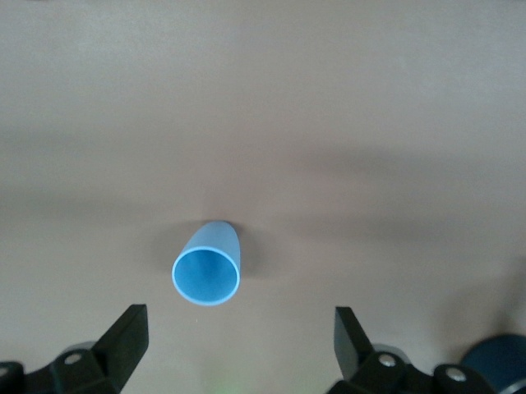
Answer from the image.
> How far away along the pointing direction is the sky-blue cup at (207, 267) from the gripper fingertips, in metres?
0.261 metres
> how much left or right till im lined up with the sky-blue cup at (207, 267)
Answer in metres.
0.064 metres to the left
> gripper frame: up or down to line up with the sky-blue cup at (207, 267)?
down
